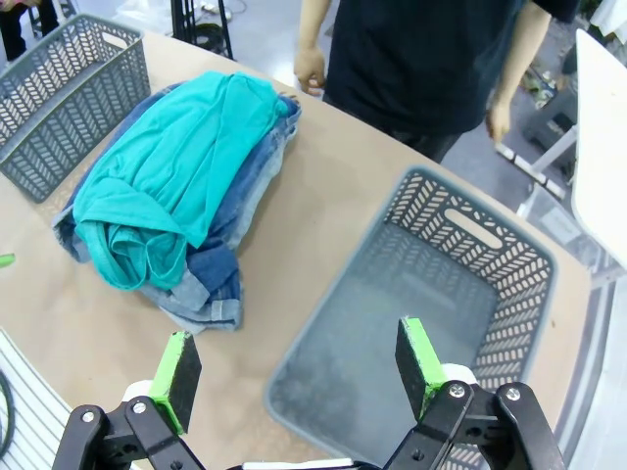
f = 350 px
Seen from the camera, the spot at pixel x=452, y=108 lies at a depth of 24 inches.
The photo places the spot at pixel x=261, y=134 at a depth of 15 inches.
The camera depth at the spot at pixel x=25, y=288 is 15 inches.
